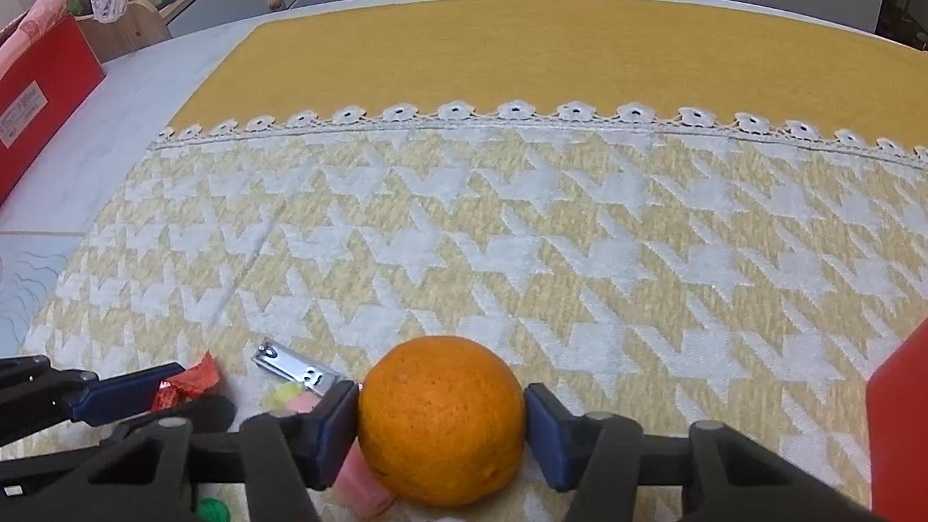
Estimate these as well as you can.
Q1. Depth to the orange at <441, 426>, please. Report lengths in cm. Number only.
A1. 11.9

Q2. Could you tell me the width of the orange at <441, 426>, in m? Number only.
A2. 0.043

